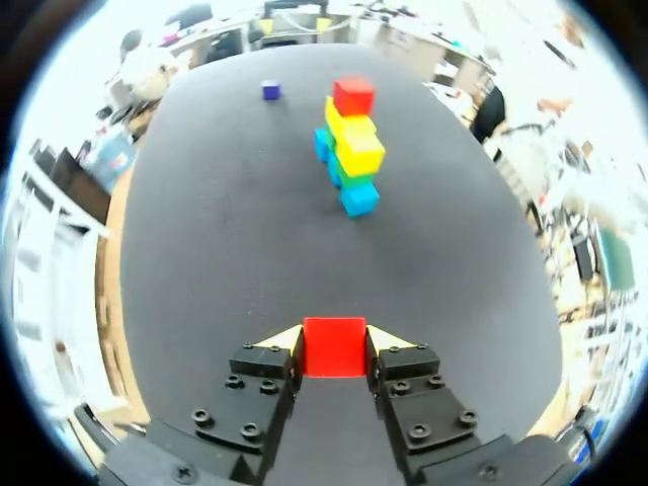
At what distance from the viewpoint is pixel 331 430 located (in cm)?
15.8

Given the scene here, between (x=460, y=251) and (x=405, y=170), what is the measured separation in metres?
0.136

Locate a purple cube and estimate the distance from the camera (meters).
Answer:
(270, 90), 0.295 meters

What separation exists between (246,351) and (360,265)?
6.33 inches

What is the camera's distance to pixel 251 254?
0.213m

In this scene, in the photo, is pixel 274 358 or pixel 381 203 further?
pixel 381 203

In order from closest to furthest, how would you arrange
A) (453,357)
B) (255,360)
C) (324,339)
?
(255,360), (324,339), (453,357)

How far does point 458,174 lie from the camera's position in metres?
0.295

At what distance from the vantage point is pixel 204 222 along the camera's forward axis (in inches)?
8.58

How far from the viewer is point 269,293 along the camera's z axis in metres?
0.202

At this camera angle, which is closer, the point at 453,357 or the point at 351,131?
the point at 351,131

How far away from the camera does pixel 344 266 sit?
0.723ft

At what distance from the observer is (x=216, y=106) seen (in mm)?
300

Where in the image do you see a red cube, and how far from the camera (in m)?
(333,347), 0.105 m

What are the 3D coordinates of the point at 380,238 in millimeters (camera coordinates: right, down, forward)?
(52, -11, 236)

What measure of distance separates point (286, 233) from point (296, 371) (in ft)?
0.531

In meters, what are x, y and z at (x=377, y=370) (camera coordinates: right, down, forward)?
(0.019, 0.053, 0.080)

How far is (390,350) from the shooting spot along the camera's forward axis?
83 mm

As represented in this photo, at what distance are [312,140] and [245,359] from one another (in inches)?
11.37
